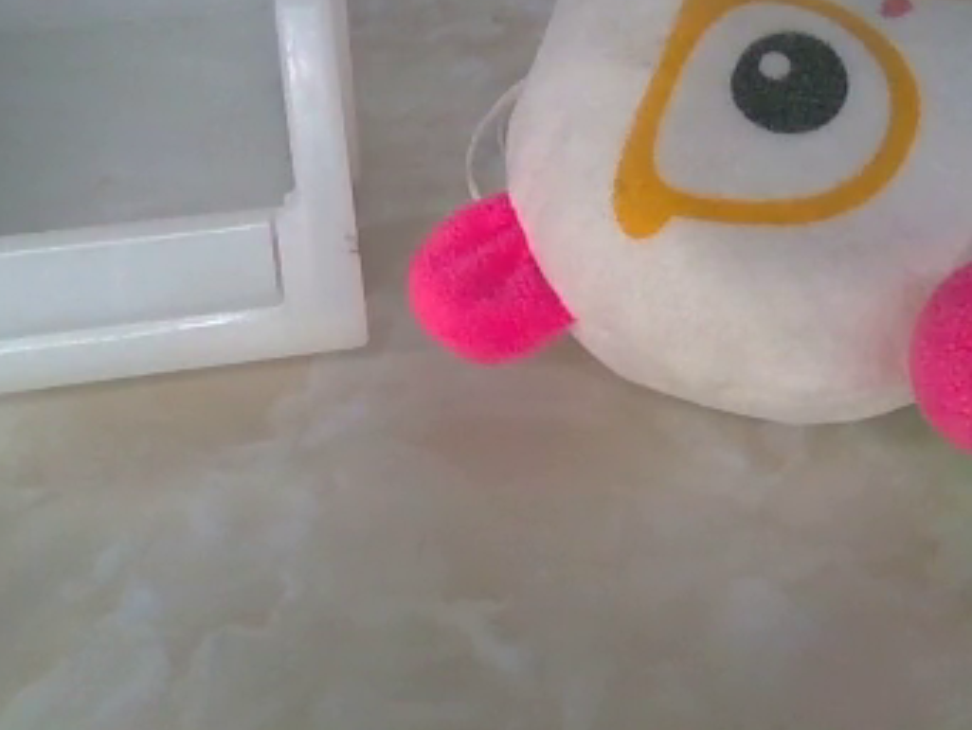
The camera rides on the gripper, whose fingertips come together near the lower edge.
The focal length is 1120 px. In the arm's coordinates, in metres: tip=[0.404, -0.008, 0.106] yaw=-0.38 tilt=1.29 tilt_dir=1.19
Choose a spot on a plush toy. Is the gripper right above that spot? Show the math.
Plush toy: pixel (837, 197)
Where the gripper would land: below the picture
Offset right in the picture ≈ 0.053 m
Offset up in the picture ≈ 0.103 m
Picture right, in the arm's axes = (cos(yaw), sin(yaw)) = (cos(-0.38), sin(-0.38)) = (0.929, -0.371)
Picture up, in the arm's axes = (-sin(yaw), cos(yaw)) = (0.371, 0.929)
Move = offset right × picture right + offset up × picture up = 0.053 × (0.929, -0.371) + 0.103 × (0.371, 0.929) = (0.087, 0.076) m
Goal = tip + move = (0.404, -0.008) + (0.087, 0.076) = (0.491, 0.068) m
Distance to move = √(0.087² + 0.076²) = 0.116 m
Lined up (within 0.02 m)? 0.116 ≥ 0.02, so no
